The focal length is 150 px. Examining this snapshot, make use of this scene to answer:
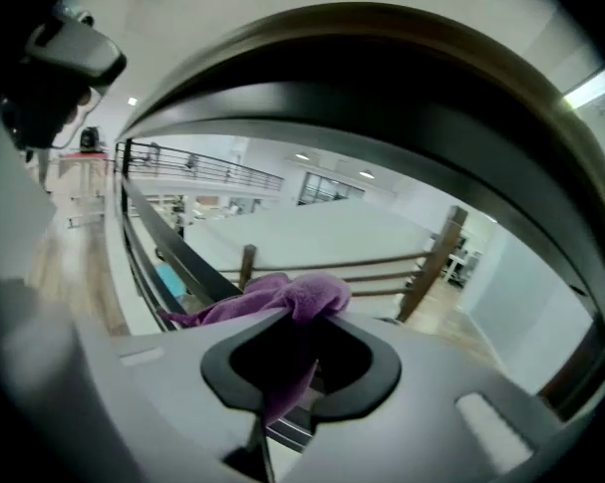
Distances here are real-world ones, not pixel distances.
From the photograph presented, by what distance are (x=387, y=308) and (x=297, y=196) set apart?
731.8 centimetres

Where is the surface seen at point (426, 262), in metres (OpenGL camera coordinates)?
(1.122, -0.203, -1.123)

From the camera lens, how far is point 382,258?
132.4 cm

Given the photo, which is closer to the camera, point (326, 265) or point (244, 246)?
point (326, 265)

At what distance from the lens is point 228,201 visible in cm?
938.8

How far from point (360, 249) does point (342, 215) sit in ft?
1.277

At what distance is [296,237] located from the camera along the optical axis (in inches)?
68.60

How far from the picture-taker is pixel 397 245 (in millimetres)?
1279

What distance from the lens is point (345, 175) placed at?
6.447 metres

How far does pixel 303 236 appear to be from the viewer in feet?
5.570

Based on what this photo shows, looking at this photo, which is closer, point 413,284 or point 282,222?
point 413,284

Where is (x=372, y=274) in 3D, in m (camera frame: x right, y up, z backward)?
(0.691, -0.332, -1.390)

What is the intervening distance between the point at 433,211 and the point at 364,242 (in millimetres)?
1482

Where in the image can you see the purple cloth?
[297, 296]

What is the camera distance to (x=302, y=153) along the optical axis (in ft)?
18.966

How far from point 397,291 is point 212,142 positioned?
27.509 feet

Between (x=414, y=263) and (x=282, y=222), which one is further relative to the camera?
(x=282, y=222)

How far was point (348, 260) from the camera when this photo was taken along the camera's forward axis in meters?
1.491
